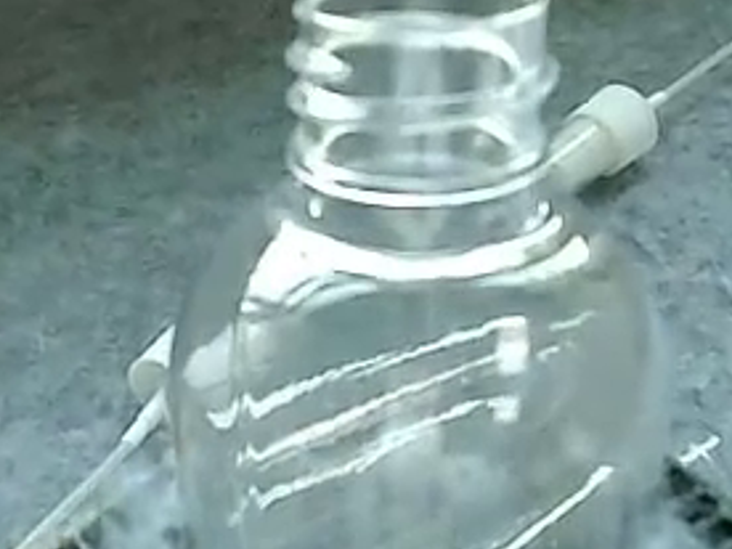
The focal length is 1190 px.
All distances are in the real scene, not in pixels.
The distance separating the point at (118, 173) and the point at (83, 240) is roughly 3.1 cm.
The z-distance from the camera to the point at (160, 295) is 32.4 cm.
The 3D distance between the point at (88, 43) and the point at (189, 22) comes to 3.7 cm.
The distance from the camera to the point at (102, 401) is 29.5 cm.
